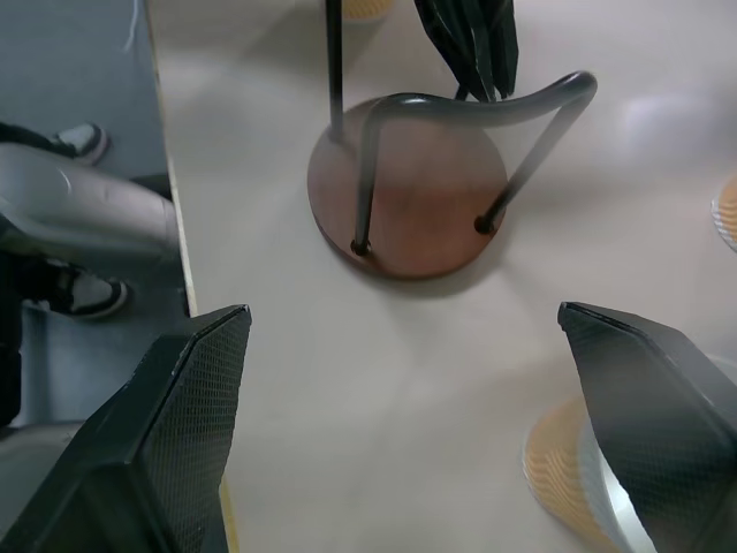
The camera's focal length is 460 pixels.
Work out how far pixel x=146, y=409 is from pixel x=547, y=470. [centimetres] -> about 18.8 centimetres
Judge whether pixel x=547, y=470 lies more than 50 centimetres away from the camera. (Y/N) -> N
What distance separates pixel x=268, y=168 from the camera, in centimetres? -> about 25.5 centimetres
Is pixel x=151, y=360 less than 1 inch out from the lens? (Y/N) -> N
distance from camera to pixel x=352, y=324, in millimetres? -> about 231 millimetres
